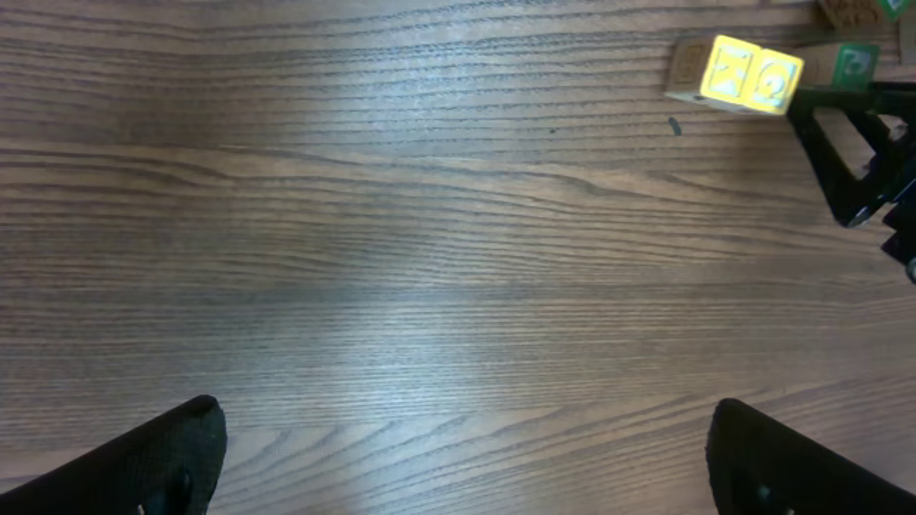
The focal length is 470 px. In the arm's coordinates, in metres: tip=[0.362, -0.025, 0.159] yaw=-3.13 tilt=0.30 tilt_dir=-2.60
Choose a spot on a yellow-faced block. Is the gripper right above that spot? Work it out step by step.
Yellow-faced block: at (775, 77)
Where the gripper would land: (379, 229)
Gap right in the image ≈ 0.211 m
Gap up in the image ≈ 0.080 m
Image right, in the arm's axes = (cos(yaw), sin(yaw)) = (cos(-3.13), sin(-3.13)) = (-1.000, -0.012)
Image up, in the arm's axes = (-sin(yaw), cos(yaw)) = (0.012, -1.000)
Move = gap right × image right + gap up × image up = 0.211 × (-1.000, -0.012) + 0.080 × (0.012, -1.000) = (-0.210, -0.083) m
New position = tip + move = (0.362, -0.025) + (-0.210, -0.083) = (0.152, -0.108) m
Length of the move = √((-0.210)² + (-0.083)²) = 0.226 m
Lined up (within 0.02 m)? 0.226 ≥ 0.02, so no
